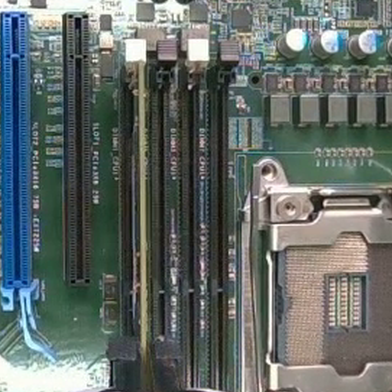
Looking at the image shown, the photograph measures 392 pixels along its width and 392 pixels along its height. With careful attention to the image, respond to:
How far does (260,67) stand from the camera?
0.672 feet

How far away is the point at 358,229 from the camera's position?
0.694 ft

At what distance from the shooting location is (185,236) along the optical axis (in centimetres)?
20.1

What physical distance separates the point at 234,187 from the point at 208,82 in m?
0.038

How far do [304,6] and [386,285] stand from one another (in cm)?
10.5

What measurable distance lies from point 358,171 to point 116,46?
98 millimetres

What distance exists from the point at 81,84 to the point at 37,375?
10.1 centimetres

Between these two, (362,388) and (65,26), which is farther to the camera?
(362,388)

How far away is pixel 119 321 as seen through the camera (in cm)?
20.0

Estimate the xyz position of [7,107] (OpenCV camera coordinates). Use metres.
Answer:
(-0.061, -0.029, 0.179)

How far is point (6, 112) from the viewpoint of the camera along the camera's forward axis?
0.587 feet

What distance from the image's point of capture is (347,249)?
0.214 metres

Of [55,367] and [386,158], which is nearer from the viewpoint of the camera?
[55,367]

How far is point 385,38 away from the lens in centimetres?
21.5

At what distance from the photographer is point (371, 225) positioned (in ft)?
0.697

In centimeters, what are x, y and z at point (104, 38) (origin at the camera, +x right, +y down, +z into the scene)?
(-3.1, -5.4, 19.1)

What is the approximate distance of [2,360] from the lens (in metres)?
0.191

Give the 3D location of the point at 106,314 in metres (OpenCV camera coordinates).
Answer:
(-0.031, 0.041, 0.199)

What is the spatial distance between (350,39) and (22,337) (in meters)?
0.156

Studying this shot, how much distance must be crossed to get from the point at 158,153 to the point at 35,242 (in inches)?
2.05
